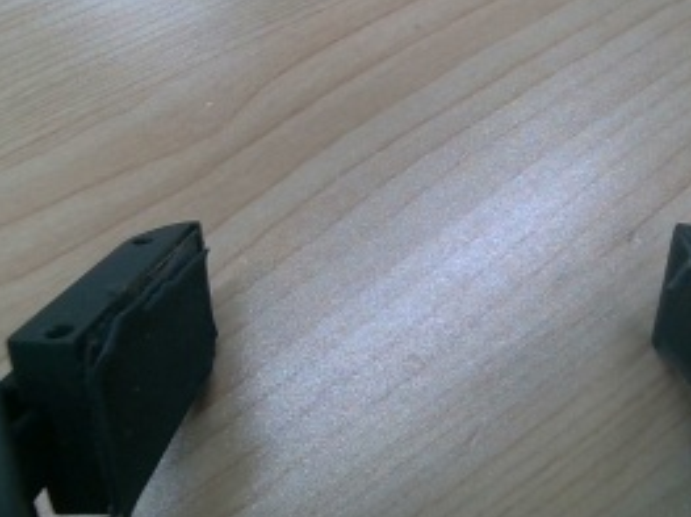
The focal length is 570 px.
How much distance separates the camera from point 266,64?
135mm

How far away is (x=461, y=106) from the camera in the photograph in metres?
0.126

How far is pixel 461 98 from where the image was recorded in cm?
12.7

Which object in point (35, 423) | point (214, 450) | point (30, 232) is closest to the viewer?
point (35, 423)

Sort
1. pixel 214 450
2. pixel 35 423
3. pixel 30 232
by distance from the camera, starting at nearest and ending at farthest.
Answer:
1. pixel 35 423
2. pixel 214 450
3. pixel 30 232

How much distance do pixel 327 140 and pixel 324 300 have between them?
37 millimetres

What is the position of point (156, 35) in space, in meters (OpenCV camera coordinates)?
(-0.044, -0.053, 0.140)

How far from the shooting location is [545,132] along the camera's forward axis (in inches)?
4.80

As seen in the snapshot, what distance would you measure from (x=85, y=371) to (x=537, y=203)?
0.087 m

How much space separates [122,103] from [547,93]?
0.096m

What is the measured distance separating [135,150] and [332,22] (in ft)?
0.181

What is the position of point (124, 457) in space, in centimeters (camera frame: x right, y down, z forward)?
(-2.7, 2.5, 7.3)

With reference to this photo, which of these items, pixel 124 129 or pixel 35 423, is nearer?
pixel 35 423

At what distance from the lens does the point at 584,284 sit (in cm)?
10.7

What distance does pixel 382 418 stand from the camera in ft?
0.326

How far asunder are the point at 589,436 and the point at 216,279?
7.4cm

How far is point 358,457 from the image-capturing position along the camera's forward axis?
97 millimetres

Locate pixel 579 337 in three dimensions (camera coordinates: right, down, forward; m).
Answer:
(0.044, 0.015, 0.103)

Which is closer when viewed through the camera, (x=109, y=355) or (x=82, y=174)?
(x=109, y=355)

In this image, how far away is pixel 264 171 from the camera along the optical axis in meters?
0.122

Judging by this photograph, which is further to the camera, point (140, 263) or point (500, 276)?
point (500, 276)

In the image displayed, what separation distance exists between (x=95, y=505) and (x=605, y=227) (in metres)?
0.099

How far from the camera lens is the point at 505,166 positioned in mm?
119
